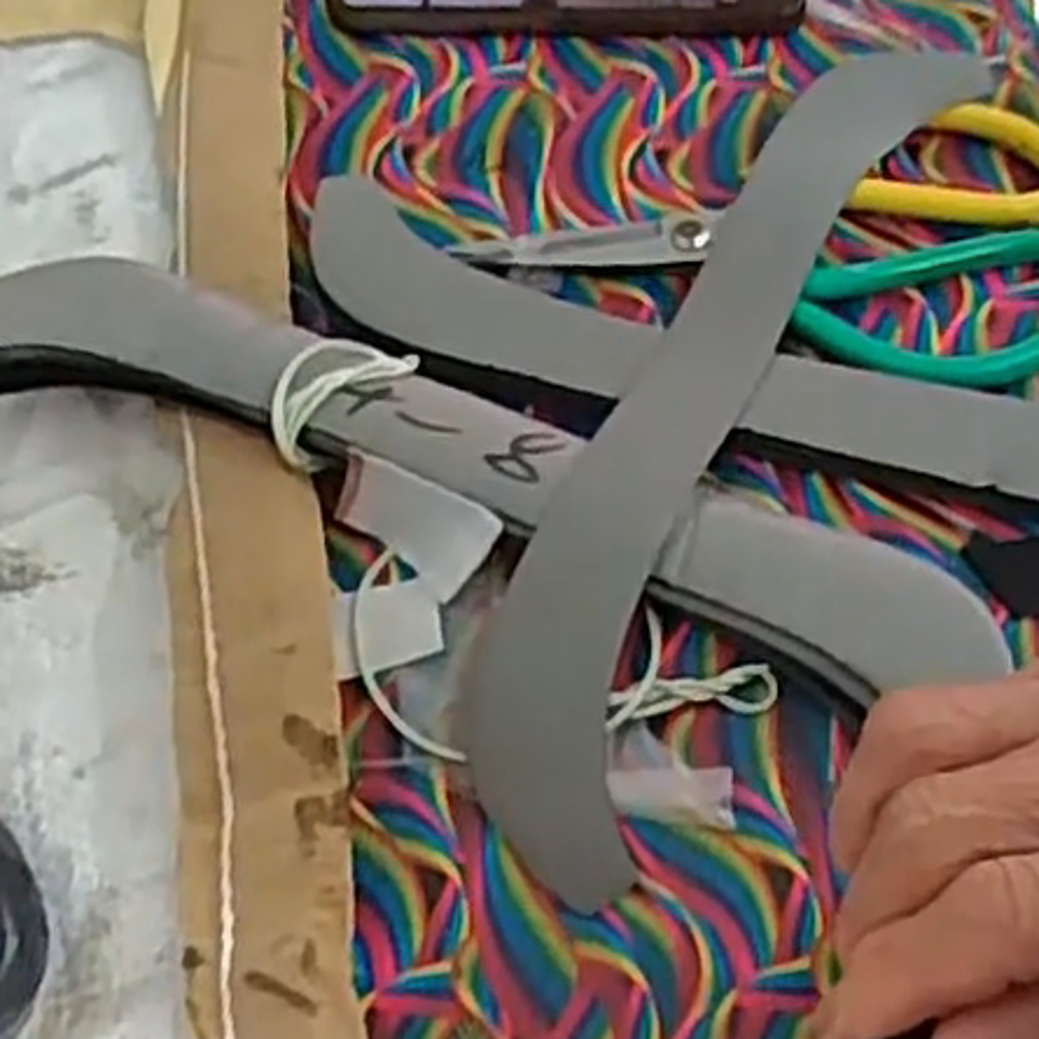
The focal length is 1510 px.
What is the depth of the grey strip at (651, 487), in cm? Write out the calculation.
Edges: (895, 56), (529, 870)
True size ≈ 24.8 cm
Apparent size = √((895 − 529)² + (870 − 56)²) = 892 px
Depth = focal length × true size ÷ apparent size = 1510 × 24.8 ÷ 892 = 42.0 cm
